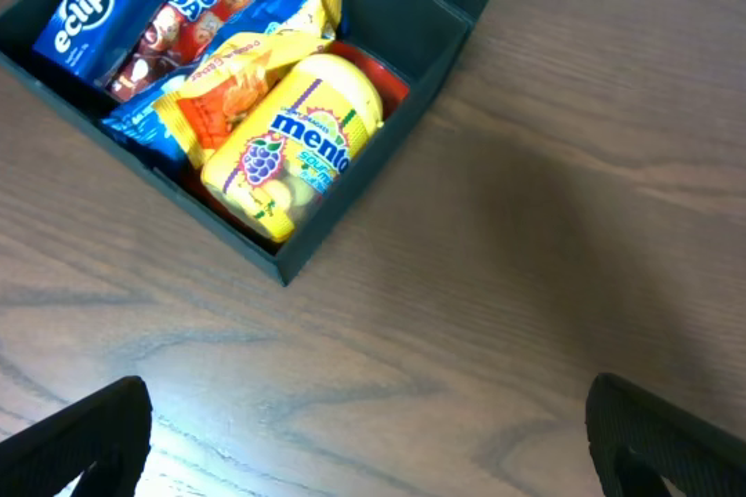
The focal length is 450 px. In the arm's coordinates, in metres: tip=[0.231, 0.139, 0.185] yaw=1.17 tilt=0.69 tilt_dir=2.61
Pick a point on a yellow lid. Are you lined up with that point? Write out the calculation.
Yellow lid: pixel (325, 66)
Spot straight below the gripper: (330, 380)
Offset right in the picture ≈ -0.010 m
Offset up in the picture ≈ 0.169 m
Picture right, in the arm's axes = (cos(yaw), sin(yaw)) = (cos(1.17), sin(1.17)) = (0.390, 0.921)
Picture up, in the arm's axes = (-sin(yaw), cos(yaw)) = (-0.921, 0.390)
Move = offset right × picture right + offset up × picture up = -0.010 × (0.390, 0.921) + 0.169 × (-0.921, 0.390) = (-0.160, 0.057) m
Target = tip + move = (0.231, 0.139) + (-0.160, 0.057) = (0.071, 0.196) m
Length of the move = √((-0.160)² + 0.057²) = 0.170 m
Lined up (within 0.02 m)? 0.170 ≥ 0.02, so no
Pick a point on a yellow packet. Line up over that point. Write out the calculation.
Yellow packet: pixel (202, 111)
Spot straight below the gripper: (330, 380)
Offset right in the picture ≈ -0.076 m
Offset up in the picture ≈ 0.145 m
Picture right, in the arm's axes = (cos(yaw), sin(yaw)) = (cos(1.17), sin(1.17)) = (0.390, 0.921)
Picture up, in the arm's axes = (-sin(yaw), cos(yaw)) = (-0.921, 0.390)
Move = offset right × picture right + offset up × picture up = -0.076 × (0.390, 0.921) + 0.145 × (-0.921, 0.390) = (-0.163, -0.013) m
Target = tip + move = (0.231, 0.139) + (-0.163, -0.013) = (0.068, 0.126) m
Length of the move = √((-0.163)² + (-0.013)²) = 0.164 m
Already lined up (within 0.02 m)? 0.164 ≥ 0.02, so no
